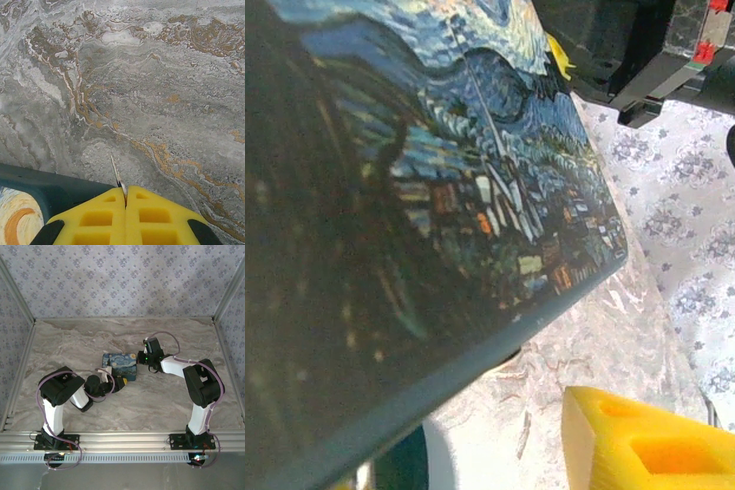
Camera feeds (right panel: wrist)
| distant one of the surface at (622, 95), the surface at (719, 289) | The surface at (719, 289). |
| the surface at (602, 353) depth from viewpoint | 13 inches. |
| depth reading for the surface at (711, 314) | 25 inches. |
